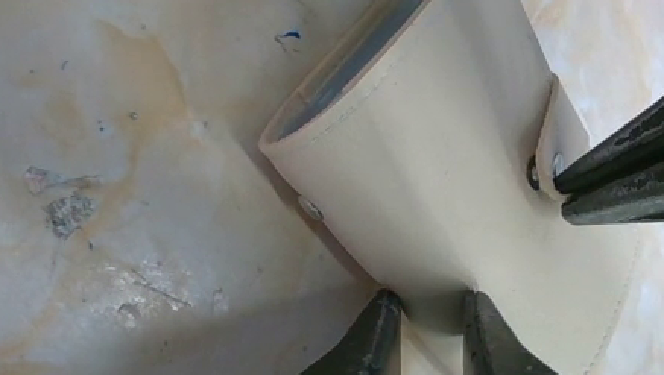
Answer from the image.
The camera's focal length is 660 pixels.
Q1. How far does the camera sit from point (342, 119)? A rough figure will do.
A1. Around 12 centimetres.

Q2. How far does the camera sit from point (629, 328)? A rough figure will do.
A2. Around 23 centimetres.

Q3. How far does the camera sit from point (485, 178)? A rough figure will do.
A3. Around 14 centimetres.

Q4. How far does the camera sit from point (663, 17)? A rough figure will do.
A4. Around 26 centimetres.

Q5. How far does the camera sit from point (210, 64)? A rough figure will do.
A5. Around 13 centimetres.

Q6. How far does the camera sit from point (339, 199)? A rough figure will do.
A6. Around 13 centimetres.

